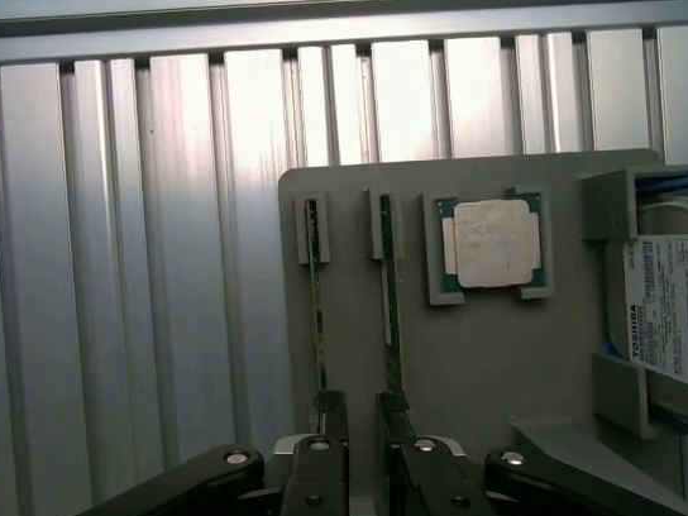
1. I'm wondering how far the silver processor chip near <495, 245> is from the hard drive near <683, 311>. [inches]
3.2 in or so.
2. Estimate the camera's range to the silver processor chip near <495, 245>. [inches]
Estimated at 9.9 in.
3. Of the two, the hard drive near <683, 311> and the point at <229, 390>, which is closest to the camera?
The hard drive near <683, 311>, it seems.
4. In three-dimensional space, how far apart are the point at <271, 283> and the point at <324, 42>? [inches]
Around 5.3 in.
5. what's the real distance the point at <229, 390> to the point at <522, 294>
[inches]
roughly 6.3 in
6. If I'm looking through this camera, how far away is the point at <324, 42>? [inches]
10.5 in or so.
